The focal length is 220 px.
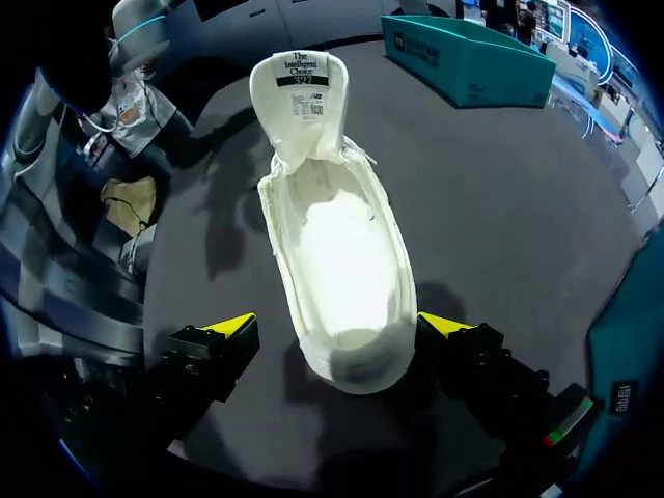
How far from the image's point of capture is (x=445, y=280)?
0.621 ft

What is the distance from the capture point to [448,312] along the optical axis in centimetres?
17.6

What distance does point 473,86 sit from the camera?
25.7 cm

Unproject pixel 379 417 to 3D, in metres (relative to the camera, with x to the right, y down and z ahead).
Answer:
(0.038, 0.159, 0.146)

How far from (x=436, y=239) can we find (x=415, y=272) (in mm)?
43

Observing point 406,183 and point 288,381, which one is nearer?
point 288,381

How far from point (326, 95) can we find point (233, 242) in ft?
0.69

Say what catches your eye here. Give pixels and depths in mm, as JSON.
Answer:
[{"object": "tongue", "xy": [302, 104], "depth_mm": 132}]

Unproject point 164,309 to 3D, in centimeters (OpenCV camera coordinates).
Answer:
(-25.5, 10.5, 24.0)

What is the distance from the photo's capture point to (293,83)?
11.7cm

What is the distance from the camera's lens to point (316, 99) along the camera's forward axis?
12.9 centimetres

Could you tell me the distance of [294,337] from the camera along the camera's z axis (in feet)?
0.64

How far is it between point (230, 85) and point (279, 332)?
0.89 m

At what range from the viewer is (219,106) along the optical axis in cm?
53.1

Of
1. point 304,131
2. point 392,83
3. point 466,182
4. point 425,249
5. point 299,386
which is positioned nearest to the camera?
point 304,131

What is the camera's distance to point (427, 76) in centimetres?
34.2

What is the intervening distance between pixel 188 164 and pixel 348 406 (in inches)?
20.84

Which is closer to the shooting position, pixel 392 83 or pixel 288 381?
pixel 288 381
